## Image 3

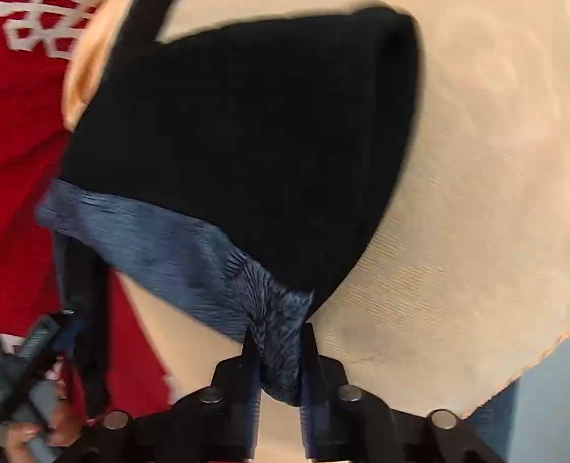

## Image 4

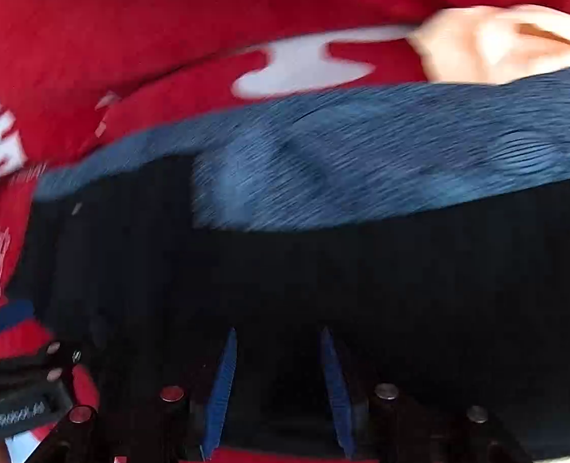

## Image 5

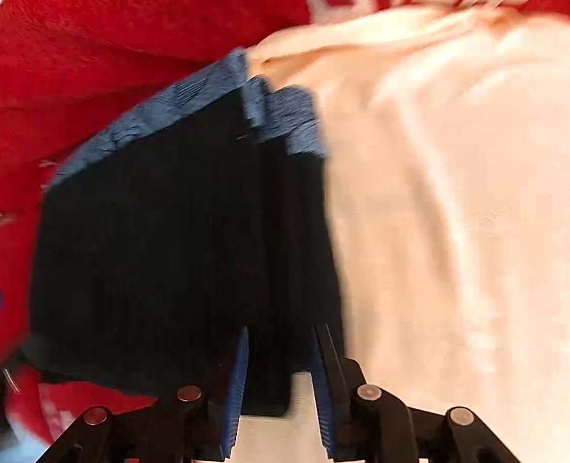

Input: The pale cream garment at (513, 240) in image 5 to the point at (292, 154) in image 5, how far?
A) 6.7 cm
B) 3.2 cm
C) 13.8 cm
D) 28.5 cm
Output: C)
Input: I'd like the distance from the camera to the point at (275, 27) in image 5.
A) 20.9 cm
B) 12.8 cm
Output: A)
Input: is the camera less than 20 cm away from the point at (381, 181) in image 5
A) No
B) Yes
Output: B)
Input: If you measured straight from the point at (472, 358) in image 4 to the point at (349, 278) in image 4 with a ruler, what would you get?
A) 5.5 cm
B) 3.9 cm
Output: A)
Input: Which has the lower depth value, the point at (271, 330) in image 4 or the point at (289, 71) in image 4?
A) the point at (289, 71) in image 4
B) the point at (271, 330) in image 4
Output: B)
